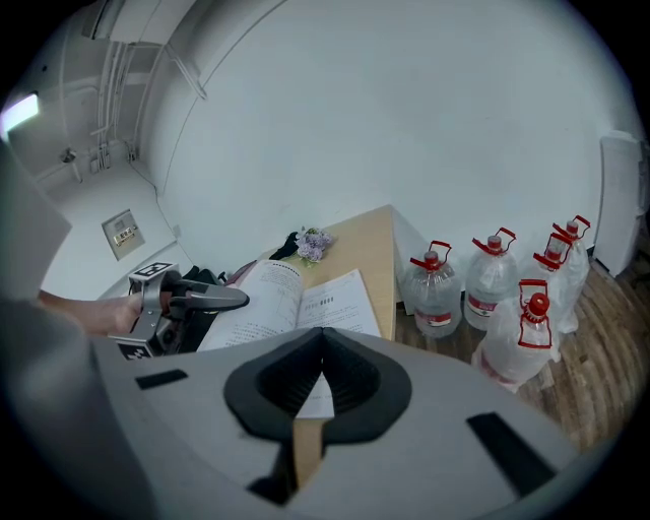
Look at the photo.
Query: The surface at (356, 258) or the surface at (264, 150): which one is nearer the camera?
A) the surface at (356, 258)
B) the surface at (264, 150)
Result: A
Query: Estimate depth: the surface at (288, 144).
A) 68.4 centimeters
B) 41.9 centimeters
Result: A
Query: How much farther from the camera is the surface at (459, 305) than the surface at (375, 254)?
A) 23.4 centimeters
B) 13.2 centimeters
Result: A
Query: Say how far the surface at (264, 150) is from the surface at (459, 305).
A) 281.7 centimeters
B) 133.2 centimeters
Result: B
